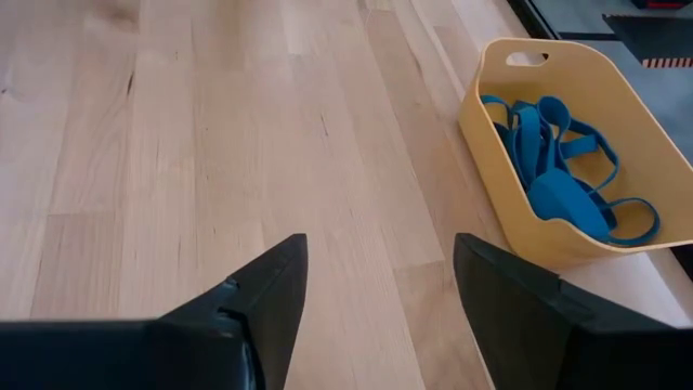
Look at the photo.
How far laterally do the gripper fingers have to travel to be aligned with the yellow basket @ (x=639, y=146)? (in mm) 250 mm to the right
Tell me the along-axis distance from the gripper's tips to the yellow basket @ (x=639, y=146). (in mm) approx. 209 mm
